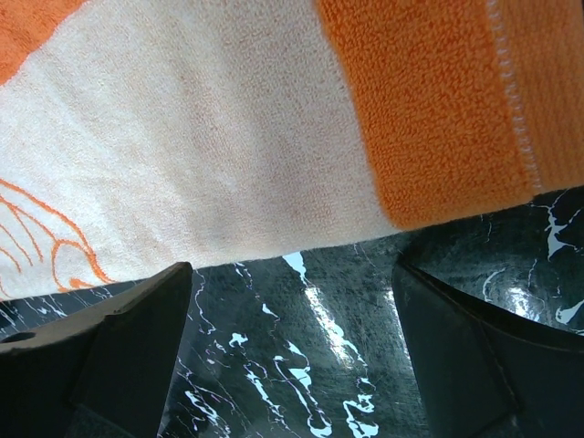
**Distance, point (429, 324) to point (379, 275), in centimeters? Round it.**
5 cm

**What is the depth value of point (92, 327)?
(A) 8 cm
(B) 13 cm
(C) 5 cm
(D) 22 cm**
(A)

**How far does the camera sit from point (379, 275)?
(A) 8 cm
(B) 4 cm
(C) 16 cm
(D) 29 cm**
(C)

**I'd like to know which is nearer the camera: point (532, 307) or point (429, 324).
(A) point (429, 324)
(B) point (532, 307)**
(A)

**Range to point (232, 184)?
(A) 14 cm
(B) 7 cm
(C) 10 cm**
(A)

**Need depth of point (293, 197) from the camera.
(A) 14 cm
(B) 27 cm**
(A)

